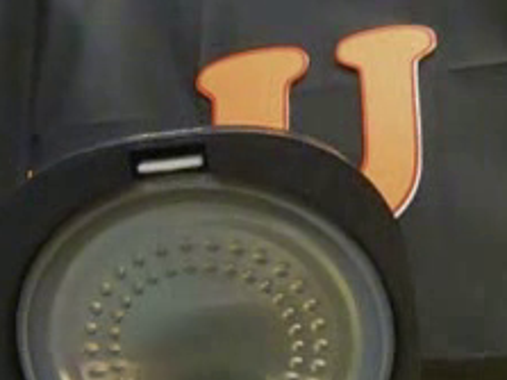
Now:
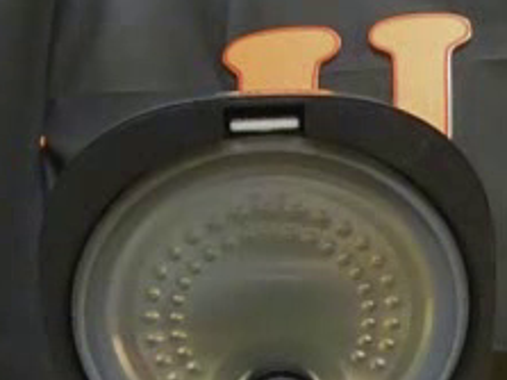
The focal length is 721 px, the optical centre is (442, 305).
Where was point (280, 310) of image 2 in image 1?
[211, 337]
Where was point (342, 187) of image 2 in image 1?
[256, 218]
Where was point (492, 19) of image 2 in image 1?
[456, 27]
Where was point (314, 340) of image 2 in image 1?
[247, 364]
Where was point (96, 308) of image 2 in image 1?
[39, 342]
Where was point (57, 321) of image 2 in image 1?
[7, 355]
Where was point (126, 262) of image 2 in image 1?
[62, 298]
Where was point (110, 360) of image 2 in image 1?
out of view
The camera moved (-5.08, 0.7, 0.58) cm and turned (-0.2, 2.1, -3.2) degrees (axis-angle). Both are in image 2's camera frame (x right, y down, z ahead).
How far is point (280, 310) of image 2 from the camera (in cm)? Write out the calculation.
Match in image 1: (211, 337)
Lens distortion: too large to triangulate
Estimated depth ~ 33.3 cm
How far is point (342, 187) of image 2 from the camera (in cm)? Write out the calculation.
Match in image 1: (256, 218)
Lens distortion: too large to triangulate
Estimated depth ~ 30.6 cm
